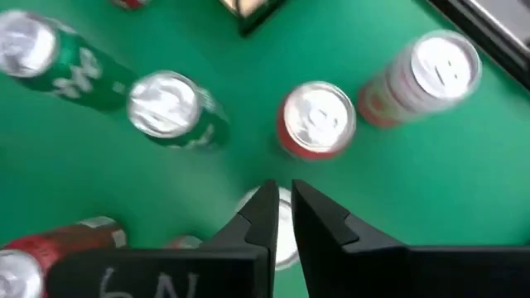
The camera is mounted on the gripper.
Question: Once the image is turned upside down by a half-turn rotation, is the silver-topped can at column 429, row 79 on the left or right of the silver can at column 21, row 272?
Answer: Left.

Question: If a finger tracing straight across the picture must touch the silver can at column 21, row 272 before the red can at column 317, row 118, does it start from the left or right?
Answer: Left.

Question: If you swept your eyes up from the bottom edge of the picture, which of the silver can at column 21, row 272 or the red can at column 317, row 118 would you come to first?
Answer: The silver can.

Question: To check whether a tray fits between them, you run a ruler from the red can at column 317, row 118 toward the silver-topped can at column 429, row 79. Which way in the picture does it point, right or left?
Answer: Right.

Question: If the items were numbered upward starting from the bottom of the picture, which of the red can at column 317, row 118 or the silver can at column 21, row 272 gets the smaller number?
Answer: The silver can.

